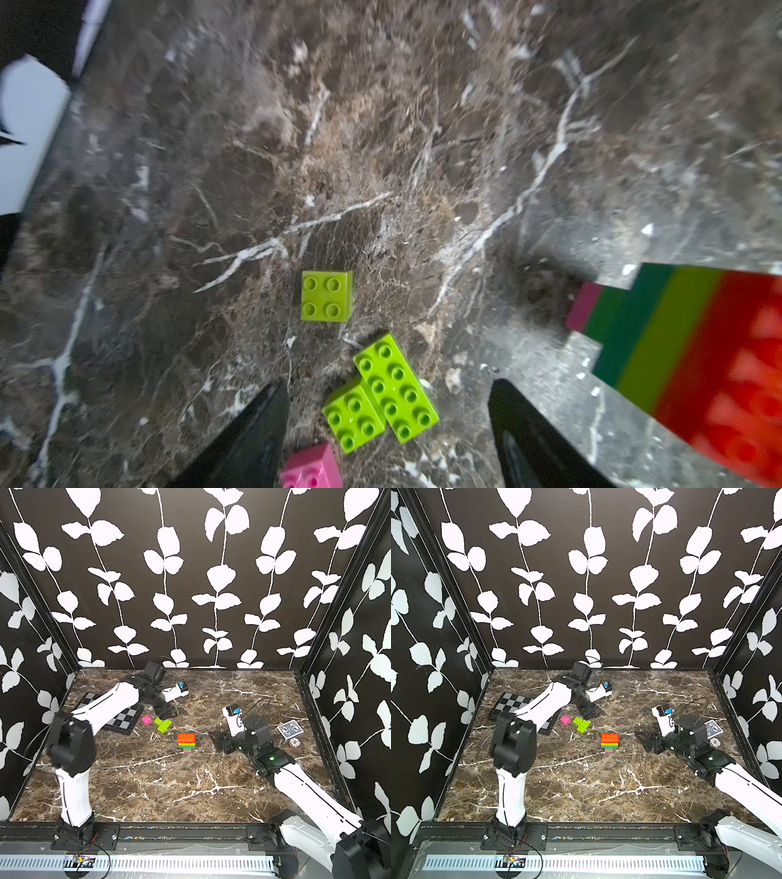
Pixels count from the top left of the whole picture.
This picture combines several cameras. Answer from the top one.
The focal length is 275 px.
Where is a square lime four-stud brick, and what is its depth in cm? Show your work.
Position in the image: (353, 415)
Endpoints: (331, 429), (372, 405)
Size in the image = √((372 − 331)² + (429 − 405)²) = 48 px
Physical size ≈ 3.0 cm
Depth = focal length × physical size / size in the image = 275 × 3.0 / 48 = 17.2 cm
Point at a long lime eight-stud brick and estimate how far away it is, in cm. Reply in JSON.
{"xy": [394, 385], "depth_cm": 18.9}
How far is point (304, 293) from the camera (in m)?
0.187
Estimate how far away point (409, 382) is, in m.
0.189
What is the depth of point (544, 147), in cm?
19.3
